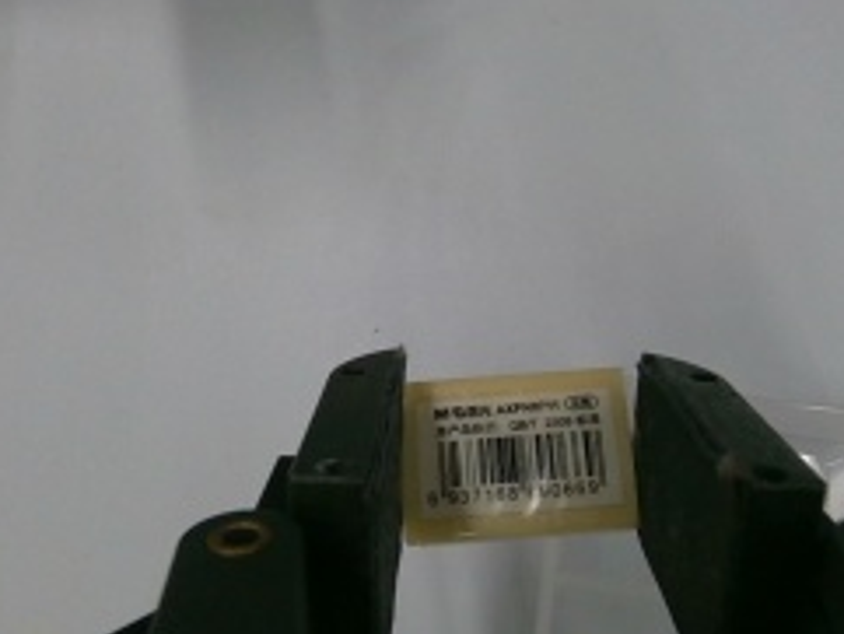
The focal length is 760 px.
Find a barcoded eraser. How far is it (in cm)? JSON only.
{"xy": [516, 457], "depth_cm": 9.2}
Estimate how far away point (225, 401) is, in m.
0.179
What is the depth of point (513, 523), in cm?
9.0
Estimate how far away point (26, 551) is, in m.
0.168
